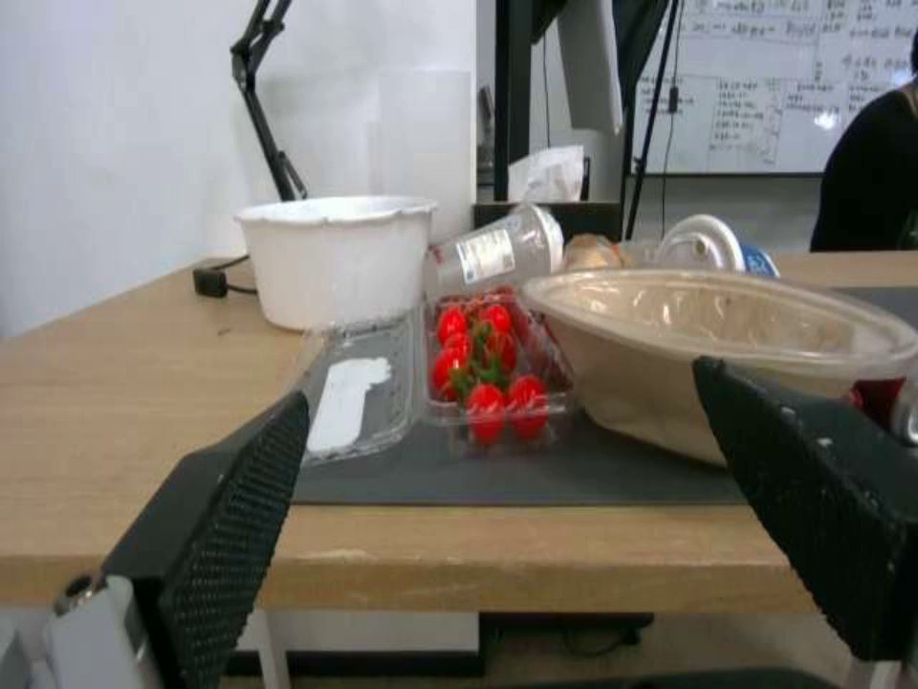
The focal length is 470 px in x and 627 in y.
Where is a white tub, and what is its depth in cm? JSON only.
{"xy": [336, 261], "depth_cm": 44.0}
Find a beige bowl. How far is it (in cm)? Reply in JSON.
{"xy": [632, 328], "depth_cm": 23.3}
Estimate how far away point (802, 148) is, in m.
2.502
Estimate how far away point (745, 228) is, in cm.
286.6
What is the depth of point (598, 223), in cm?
70.2
